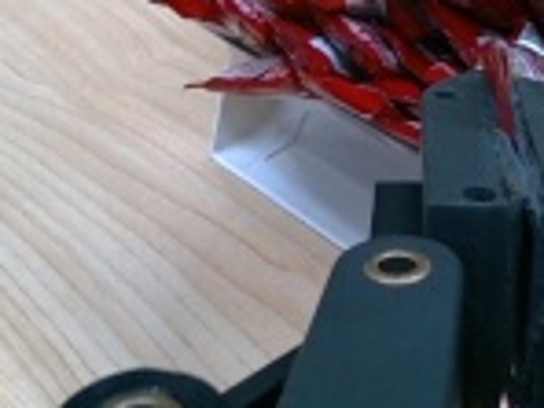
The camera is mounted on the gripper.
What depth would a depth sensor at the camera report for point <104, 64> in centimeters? 38.2
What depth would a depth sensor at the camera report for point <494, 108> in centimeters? 10.9
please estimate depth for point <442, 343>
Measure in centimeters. 6.3
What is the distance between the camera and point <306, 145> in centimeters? 33.1
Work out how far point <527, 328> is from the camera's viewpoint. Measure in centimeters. 8.3
